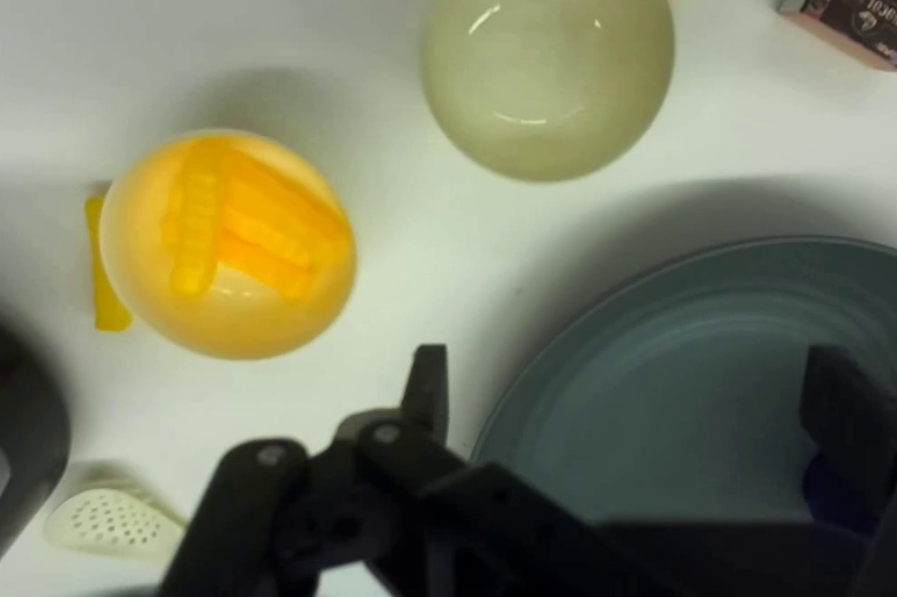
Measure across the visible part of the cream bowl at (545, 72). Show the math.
Actual size ≈ 8.8 cm
Edge pixels: (420, 69), (672, 69)
Size in pixels = 672 - 420 = 252 px
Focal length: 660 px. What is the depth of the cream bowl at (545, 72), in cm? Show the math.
Distance from the camera = focal length · actual size / size in pixels = 660 · 8.8 / 252 = 23.0 cm
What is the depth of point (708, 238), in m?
0.275
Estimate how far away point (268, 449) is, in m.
0.108
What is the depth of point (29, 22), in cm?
21.9
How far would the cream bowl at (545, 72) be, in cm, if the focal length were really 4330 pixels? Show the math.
Distance from the camera = focal length · actual size / size in pixels = 4330 · 8.8 / 252 = 151.2 cm
